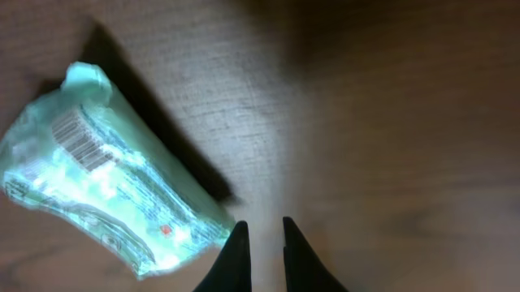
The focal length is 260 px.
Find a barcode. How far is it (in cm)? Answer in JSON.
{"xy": [82, 143], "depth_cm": 10.0}
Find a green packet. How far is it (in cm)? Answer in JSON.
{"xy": [91, 170], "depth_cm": 10.5}
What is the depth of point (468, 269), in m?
0.228
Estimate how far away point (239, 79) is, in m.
0.118
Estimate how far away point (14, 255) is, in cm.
20.5
